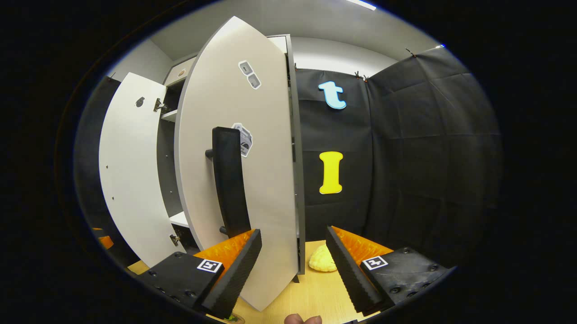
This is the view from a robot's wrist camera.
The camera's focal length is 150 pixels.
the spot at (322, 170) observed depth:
98.1 cm
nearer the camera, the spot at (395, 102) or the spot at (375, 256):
the spot at (375, 256)
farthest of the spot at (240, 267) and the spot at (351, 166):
the spot at (351, 166)
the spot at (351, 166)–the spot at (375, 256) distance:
100.1 cm
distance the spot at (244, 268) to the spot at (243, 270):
0.4 cm
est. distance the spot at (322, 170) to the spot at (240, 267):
94.6 cm
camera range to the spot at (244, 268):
8.1 cm
